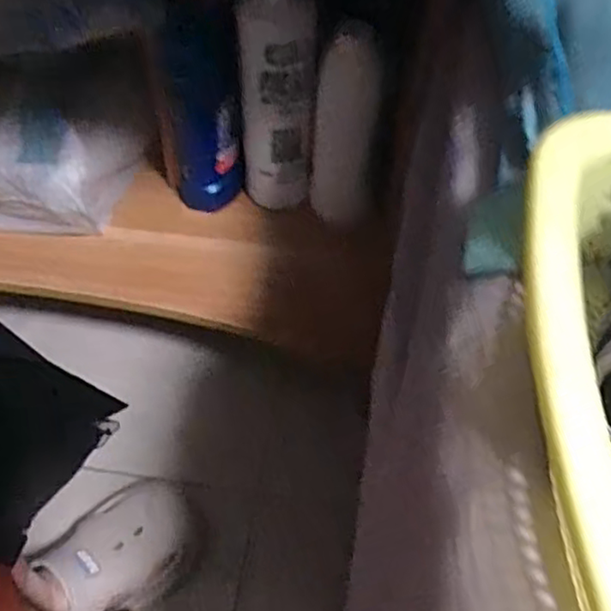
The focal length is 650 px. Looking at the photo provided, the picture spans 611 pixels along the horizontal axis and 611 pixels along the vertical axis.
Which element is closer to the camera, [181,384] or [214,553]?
[214,553]

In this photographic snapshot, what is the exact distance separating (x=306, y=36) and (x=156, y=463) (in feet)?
1.541

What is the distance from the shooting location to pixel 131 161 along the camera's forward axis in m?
0.730

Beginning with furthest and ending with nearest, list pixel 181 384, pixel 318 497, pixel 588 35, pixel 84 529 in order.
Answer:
pixel 181 384
pixel 318 497
pixel 84 529
pixel 588 35

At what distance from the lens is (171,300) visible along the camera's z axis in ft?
2.239

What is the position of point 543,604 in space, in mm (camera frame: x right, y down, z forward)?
(67, 85, 183)

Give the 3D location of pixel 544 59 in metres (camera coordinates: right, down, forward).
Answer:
(0.097, -0.100, 0.263)

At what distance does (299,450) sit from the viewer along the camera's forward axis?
701 millimetres

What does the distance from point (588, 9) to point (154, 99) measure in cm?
50.7

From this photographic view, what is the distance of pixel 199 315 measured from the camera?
0.671 m

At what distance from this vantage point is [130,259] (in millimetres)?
719

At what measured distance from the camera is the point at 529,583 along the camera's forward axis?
7.38 inches

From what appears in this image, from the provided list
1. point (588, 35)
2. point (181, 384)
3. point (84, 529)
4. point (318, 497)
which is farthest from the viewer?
point (181, 384)

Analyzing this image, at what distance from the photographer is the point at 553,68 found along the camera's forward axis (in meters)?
0.262

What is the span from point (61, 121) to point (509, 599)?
618 millimetres

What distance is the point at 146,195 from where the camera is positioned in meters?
0.758

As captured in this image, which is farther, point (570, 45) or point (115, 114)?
point (115, 114)

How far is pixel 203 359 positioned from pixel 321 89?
338mm

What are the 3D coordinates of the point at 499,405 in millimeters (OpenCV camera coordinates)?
(67, 35, 223)

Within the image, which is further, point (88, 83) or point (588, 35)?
point (88, 83)

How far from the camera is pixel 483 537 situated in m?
0.201

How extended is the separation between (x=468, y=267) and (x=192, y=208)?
56.0 cm

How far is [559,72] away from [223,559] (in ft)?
1.896
